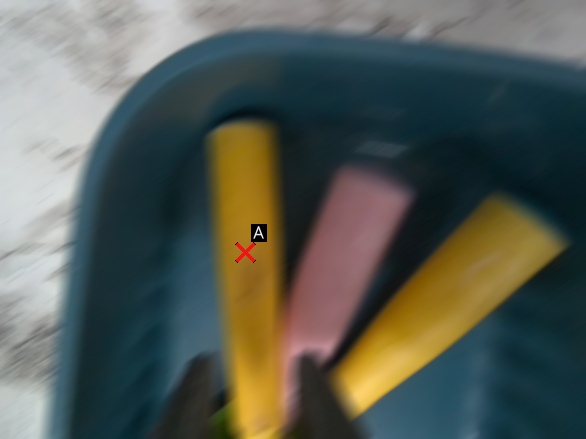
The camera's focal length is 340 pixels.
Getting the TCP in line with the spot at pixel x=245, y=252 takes 0.0 inches left and 0.6 inches up.
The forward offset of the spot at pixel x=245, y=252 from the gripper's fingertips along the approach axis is 1.4 inches.
